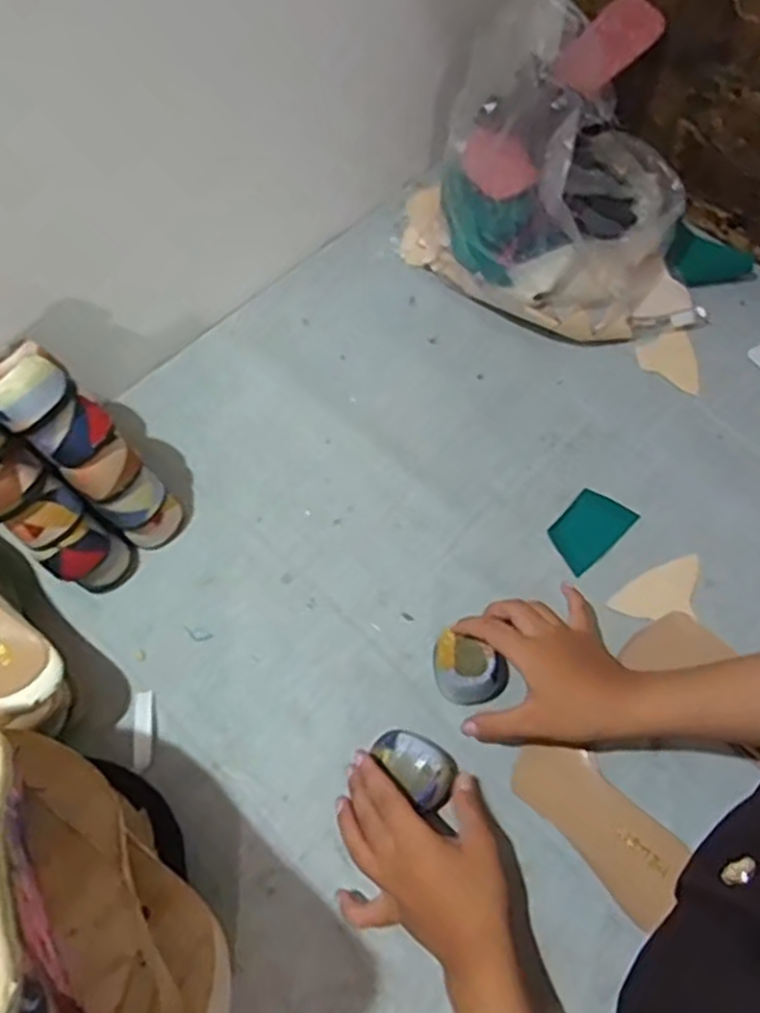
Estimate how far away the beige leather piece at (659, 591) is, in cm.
64.5
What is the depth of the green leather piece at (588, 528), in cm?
67.6
